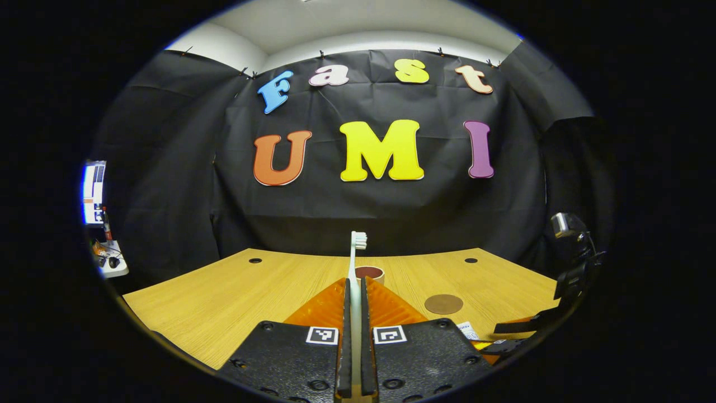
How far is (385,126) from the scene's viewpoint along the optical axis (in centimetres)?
68.8

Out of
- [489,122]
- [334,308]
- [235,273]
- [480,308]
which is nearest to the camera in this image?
[334,308]

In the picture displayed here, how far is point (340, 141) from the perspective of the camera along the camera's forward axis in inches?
28.36

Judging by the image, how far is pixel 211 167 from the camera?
0.667 m

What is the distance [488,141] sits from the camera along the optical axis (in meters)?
0.619

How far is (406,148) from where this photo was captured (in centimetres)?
67.8

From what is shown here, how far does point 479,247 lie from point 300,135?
3.338 feet

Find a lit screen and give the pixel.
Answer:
[93, 190]

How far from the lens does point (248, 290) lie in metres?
0.362

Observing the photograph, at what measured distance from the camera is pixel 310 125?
736mm

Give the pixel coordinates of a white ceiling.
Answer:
(358, 27)

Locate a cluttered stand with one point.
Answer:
(110, 259)

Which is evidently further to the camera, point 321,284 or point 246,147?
point 246,147

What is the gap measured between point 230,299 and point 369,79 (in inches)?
44.96

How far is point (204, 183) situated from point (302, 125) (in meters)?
0.587

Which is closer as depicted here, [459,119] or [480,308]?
[480,308]

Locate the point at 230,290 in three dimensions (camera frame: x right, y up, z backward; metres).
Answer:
(-0.331, -0.252, -0.336)

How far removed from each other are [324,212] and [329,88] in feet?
2.349

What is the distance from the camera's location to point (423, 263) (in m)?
0.591

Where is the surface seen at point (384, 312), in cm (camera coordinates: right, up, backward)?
(1.5, -6.3, -7.8)
